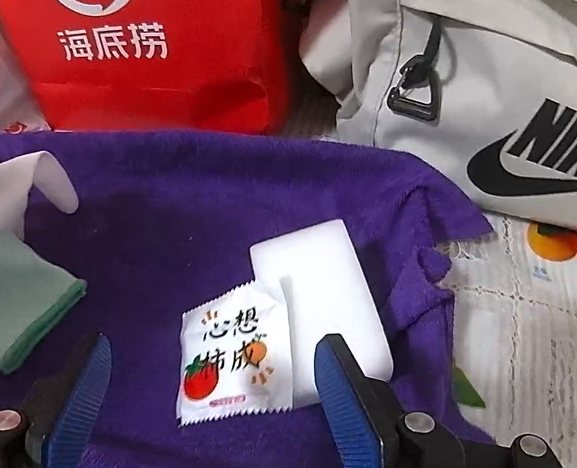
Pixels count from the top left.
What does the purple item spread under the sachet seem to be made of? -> It seems to be made of soft fabric, like towelling.
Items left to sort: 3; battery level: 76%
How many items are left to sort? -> There are 3 items left to sort.
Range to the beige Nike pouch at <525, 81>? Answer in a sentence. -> The camera sees the beige Nike pouch at <525, 81> at a depth of 20.0 cm.
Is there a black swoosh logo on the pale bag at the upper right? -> Yes, there is.
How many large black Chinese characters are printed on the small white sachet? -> There are four large black characters on the sachet.
